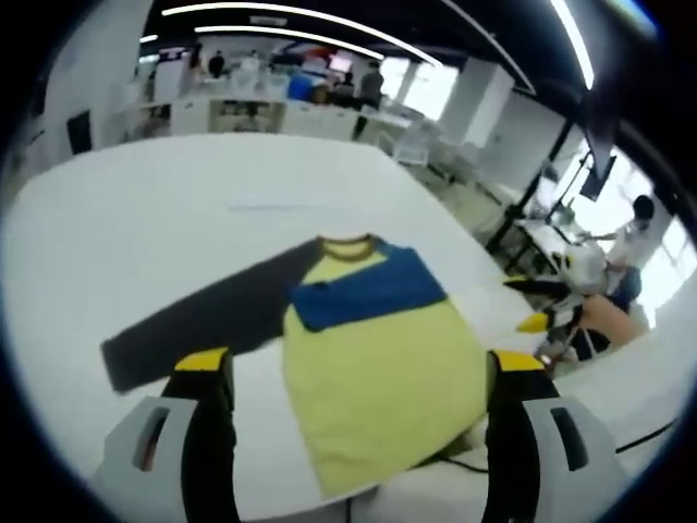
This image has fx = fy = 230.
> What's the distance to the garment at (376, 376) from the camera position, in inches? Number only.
11.8
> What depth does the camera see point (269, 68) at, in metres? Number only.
3.912
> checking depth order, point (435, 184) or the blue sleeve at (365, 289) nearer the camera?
blue sleeve at (365, 289)
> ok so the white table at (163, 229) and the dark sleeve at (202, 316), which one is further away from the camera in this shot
white table
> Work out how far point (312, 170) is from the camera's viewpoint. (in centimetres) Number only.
71.9
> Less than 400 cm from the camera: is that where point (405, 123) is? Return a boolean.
true
